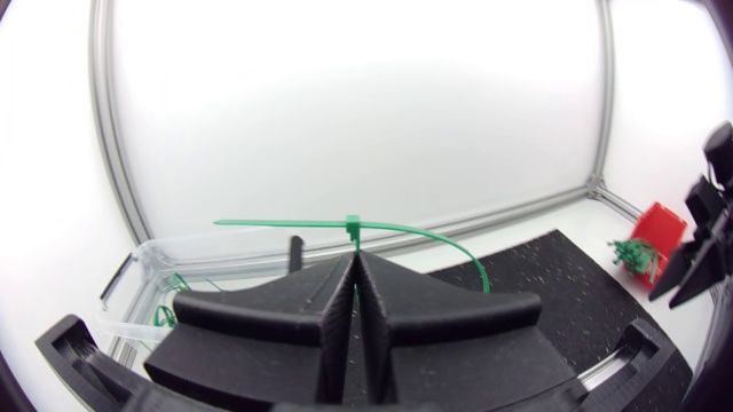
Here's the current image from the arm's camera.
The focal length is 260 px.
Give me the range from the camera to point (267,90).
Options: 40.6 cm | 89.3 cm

40.6 cm

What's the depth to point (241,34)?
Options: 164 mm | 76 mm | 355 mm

355 mm

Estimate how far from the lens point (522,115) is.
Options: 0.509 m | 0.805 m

0.509 m

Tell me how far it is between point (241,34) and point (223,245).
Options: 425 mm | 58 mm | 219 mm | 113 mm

425 mm

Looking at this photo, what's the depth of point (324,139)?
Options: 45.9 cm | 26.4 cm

45.9 cm

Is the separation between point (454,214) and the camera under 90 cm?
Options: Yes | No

Yes

